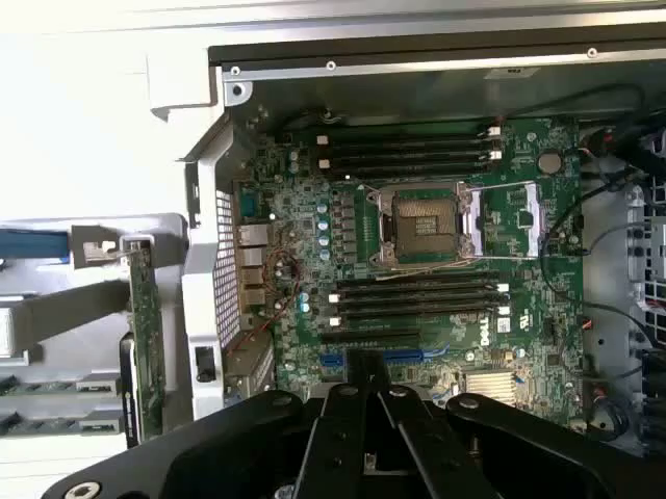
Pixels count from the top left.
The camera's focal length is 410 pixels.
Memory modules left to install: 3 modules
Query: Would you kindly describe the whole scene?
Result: The view looks down into an open metal computer case with a circuit board, memory slots and several cables inside. To the left, on a white surface, there is a grey holder with a narrow board standing in it. Part of a dark robotic tool reaches in from the lower edge.
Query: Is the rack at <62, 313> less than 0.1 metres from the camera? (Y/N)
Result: N
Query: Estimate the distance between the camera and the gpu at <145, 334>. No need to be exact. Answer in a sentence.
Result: Looking through the camera, the gpu at <145, 334> is about 0.32 metres away.
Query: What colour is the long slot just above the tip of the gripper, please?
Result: The slot is blue.
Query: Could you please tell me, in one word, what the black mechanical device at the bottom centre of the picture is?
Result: Gripper
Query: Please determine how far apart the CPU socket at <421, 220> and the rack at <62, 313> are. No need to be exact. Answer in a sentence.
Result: In the real scene, the CPU socket at <421, 220> and the rack at <62, 313> are separated by 0.30 metres, point to point.
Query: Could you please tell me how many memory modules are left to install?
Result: There are 3 modules left to install.
